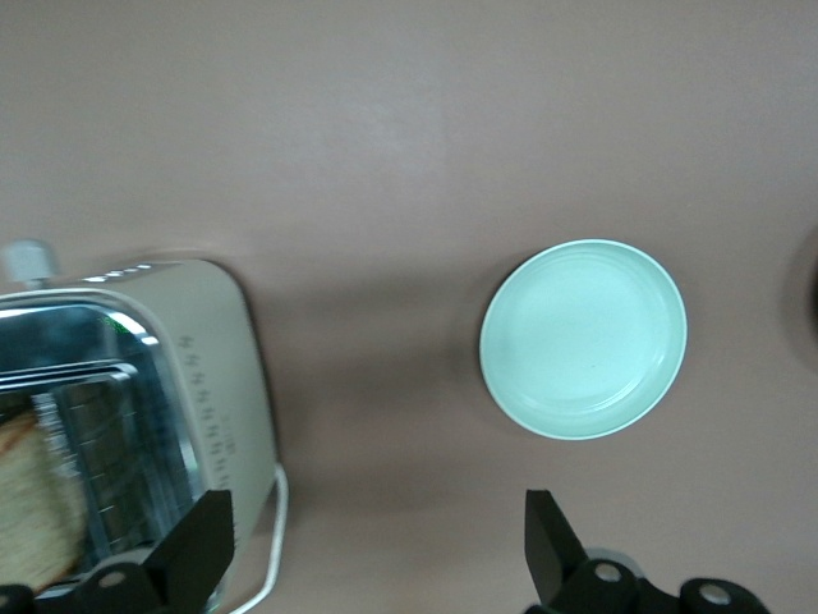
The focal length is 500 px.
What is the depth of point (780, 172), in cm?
46.1
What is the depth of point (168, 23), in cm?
41.3
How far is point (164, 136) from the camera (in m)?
0.43
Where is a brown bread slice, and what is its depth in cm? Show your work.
Position in the image: (33, 505)
Edge pixels: (42, 430), (42, 587)
Span in pixels = 587 - 430 = 157 px
Physical span ≈ 9.8 cm
Distance = focal length × physical span / span in pixels = 500 × 9.8 / 157 = 31.2 cm
